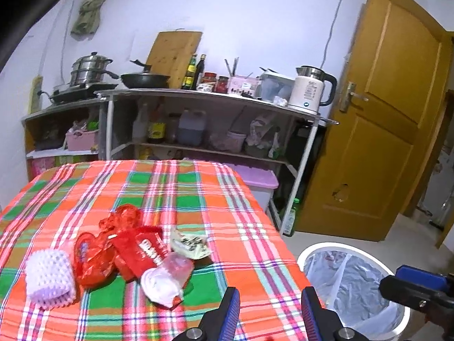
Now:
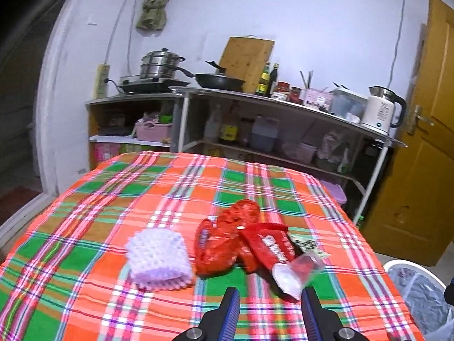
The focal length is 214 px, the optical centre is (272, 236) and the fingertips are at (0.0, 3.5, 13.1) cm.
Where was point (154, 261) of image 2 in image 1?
[44, 281]
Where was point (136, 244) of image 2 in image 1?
[29, 268]
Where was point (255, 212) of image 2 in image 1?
[133, 217]
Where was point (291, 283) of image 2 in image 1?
[160, 289]
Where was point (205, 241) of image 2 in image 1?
[85, 255]
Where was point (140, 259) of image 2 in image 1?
[31, 281]
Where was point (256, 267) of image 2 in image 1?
[132, 275]
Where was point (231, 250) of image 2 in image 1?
[108, 261]
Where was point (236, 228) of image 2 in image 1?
[108, 237]
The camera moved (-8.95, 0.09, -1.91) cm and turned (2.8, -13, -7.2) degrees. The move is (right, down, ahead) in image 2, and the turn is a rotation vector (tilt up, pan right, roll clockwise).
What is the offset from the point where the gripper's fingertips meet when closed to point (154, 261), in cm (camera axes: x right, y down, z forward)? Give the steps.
Same point in image 1: (44, 281)
Lens distortion: too large to triangulate
Depth by eye ≈ 16.7 cm
Right of the camera ≈ -10.3 cm
Down from the camera ≈ 2.2 cm
From the fingertips = (right, down, depth) − fingertips = (-10.3, 2.2, 16.7) − (0.0, 3.5, 13.1) = (-10.3, -1.3, 3.6) cm
Between the fingers? no
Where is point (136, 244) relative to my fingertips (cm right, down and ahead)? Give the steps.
Same point in image 1: (29, 268)
Lens distortion: too large to triangulate
Depth by eye ≈ 16.9 cm
Right of the camera ≈ -12.6 cm
Down from the camera ≈ 0.7 cm
From the fingertips = (right, down, depth) − fingertips = (-12.6, 0.7, 16.9) − (0.0, 3.5, 13.1) = (-12.6, -2.8, 3.8) cm
Between the fingers? no
